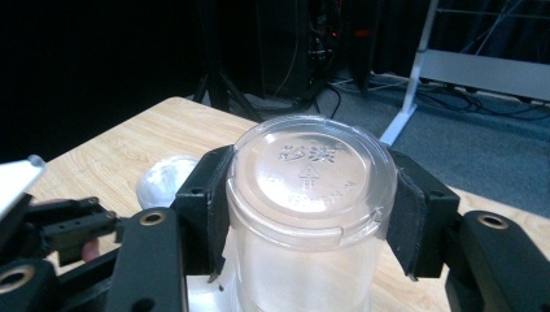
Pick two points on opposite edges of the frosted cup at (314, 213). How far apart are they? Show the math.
Actual size ≈ 4.4 cm
Endpoints: (230, 213), (389, 213)
Apparent size = 389 - 230 = 159 px
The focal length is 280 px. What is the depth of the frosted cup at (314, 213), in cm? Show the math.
Depth = focal length * actual size / apparent size = 280 * 4.4 / 159 = 7.7 cm
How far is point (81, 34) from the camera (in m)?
0.938
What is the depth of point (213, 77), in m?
1.561
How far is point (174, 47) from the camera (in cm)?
131.9
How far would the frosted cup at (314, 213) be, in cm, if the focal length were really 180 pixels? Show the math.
Depth = focal length * actual size / apparent size = 180 * 4.4 / 159 = 5.0 cm
